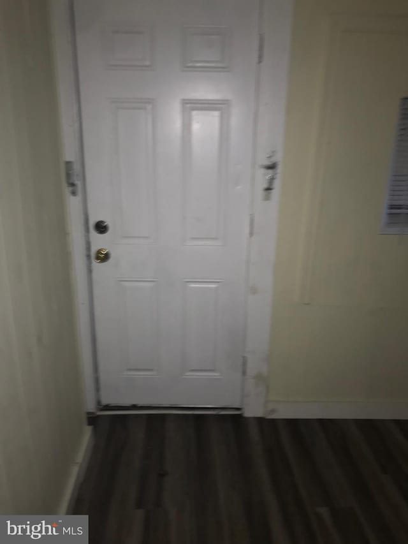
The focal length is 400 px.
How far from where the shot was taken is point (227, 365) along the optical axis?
2.19 meters

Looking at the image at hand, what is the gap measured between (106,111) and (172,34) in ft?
1.42

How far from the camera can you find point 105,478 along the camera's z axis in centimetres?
184

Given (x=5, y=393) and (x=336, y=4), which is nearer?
(x=5, y=393)

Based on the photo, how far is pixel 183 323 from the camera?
212 centimetres

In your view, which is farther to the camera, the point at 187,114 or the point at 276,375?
the point at 276,375

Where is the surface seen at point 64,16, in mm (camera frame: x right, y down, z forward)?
(-575, -1050, 1657)

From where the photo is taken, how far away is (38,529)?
128cm

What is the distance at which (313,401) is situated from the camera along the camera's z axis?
222cm

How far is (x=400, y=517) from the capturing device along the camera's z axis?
168 cm

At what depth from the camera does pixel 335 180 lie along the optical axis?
6.13ft

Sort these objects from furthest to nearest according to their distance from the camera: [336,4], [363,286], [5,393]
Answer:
[363,286] → [336,4] → [5,393]

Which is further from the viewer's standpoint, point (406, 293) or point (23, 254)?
point (406, 293)

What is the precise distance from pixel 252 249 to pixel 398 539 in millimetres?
1327

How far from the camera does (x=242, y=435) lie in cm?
212

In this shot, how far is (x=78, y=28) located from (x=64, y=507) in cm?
199

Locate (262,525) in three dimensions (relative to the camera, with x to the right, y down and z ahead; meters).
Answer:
(0.24, 1.02, 1.63)

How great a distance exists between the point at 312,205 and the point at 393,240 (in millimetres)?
441

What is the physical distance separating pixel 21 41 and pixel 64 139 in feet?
1.58

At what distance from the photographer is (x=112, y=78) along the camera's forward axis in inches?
69.5

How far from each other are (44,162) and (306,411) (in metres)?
1.81

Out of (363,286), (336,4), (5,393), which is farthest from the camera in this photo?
(363,286)

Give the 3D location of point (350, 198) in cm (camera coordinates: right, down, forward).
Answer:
(69, -35, 189)
